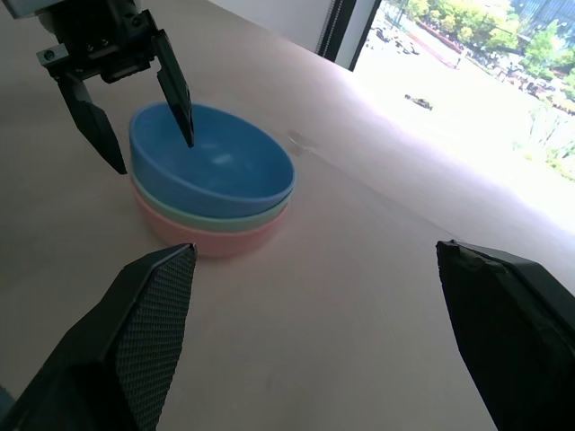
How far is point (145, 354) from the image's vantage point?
0.07m

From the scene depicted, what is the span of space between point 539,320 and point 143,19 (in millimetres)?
263

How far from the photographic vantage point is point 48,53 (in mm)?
229

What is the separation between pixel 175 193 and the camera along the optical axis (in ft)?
0.79

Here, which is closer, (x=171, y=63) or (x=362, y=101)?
(x=171, y=63)

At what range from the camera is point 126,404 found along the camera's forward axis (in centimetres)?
6.0

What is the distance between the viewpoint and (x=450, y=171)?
53.4cm

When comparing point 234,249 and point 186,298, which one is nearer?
point 186,298

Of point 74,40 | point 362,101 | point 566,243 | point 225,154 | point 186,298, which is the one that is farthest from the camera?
point 362,101

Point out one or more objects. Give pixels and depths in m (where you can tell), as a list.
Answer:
- green bowl [235,223]: 0.260 m
- tan tabletop [360,295]

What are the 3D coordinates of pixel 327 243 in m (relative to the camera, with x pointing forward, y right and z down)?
(0.346, 0.043, 0.028)

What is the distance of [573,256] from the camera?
17.87 inches

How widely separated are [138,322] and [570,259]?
55.0 cm

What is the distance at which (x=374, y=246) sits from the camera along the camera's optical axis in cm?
36.2

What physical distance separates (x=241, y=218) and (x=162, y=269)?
181mm

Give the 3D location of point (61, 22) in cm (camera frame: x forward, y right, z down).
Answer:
(22.1, -14.0, -12.2)

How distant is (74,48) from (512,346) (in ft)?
0.91

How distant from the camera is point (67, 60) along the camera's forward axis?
0.761 ft
